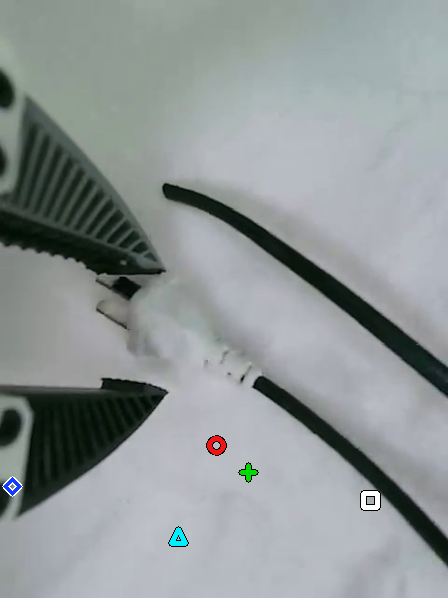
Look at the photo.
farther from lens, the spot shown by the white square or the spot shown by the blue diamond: The spot shown by the white square.
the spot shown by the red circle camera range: 5.5 in.
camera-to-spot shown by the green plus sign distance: 5.3 in.
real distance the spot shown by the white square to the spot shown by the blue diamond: 3.6 in.
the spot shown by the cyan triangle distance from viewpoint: 5.5 in.
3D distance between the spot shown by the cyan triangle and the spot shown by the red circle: 1.3 in.
